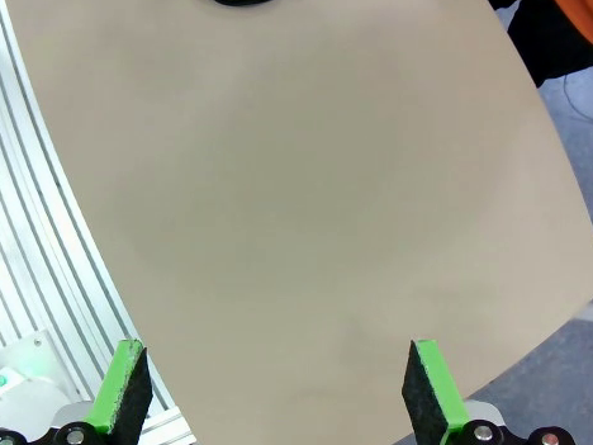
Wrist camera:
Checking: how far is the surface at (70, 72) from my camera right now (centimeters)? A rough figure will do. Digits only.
46

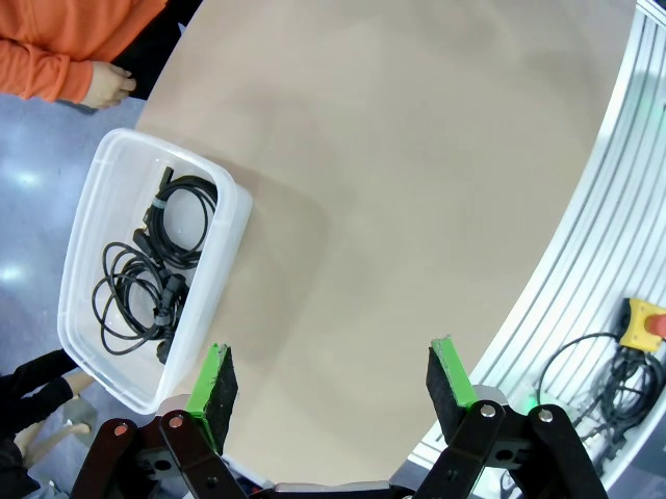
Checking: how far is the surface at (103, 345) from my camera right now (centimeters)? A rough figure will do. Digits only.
48

